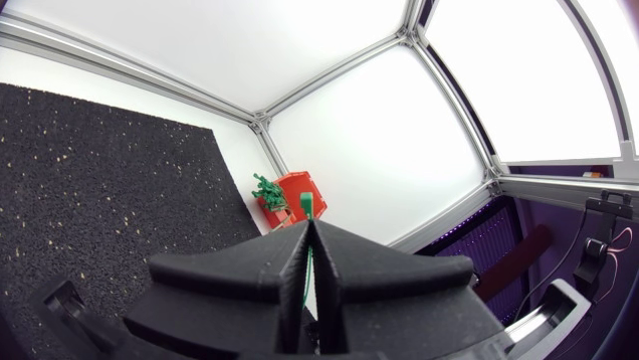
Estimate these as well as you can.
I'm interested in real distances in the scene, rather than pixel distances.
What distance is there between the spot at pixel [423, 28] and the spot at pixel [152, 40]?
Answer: That's roughly 879 millimeters.
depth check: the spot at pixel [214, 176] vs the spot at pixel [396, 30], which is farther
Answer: That would be the spot at pixel [396, 30].
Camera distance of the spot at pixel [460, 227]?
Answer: It's about 2407 millimeters away.
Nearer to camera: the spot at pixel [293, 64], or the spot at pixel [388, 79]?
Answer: Pretty sure it's the spot at pixel [293, 64].
